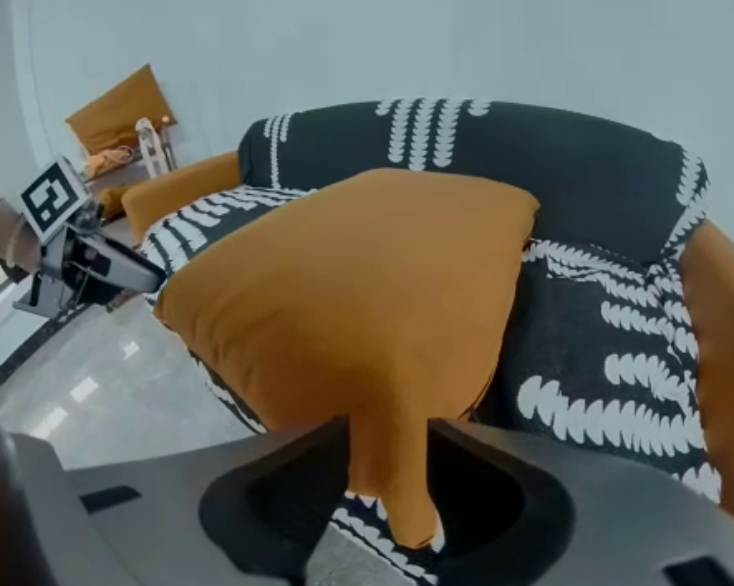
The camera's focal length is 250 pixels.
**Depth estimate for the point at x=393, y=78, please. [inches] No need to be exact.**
I'd estimate 22 inches.

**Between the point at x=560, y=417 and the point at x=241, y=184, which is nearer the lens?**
the point at x=560, y=417

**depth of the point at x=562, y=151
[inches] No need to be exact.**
Roughly 15 inches.

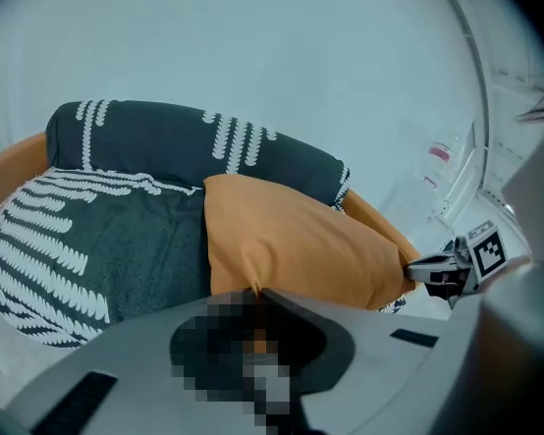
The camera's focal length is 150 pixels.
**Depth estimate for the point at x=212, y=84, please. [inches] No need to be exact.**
I'd estimate 17 inches.

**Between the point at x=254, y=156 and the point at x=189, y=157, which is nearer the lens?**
the point at x=189, y=157

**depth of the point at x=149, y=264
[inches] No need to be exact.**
Roughly 9 inches.

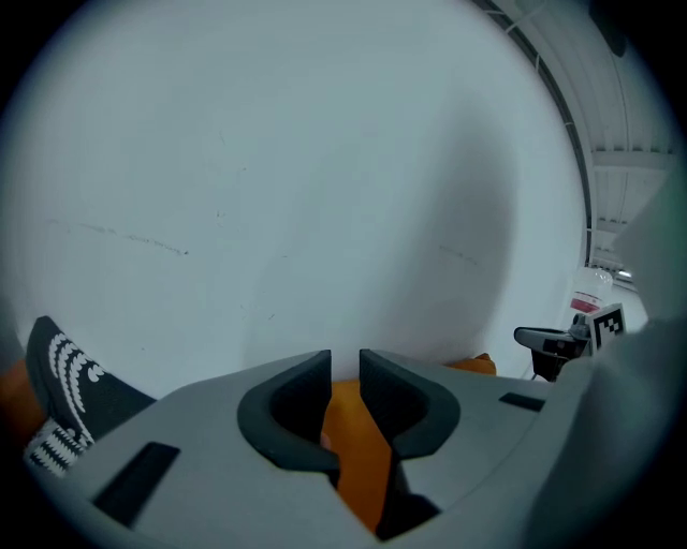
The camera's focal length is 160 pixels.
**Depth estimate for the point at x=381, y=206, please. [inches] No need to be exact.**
I'd estimate 6 inches.

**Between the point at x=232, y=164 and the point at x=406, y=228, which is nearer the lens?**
the point at x=232, y=164

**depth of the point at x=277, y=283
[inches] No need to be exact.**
Roughly 6 inches.

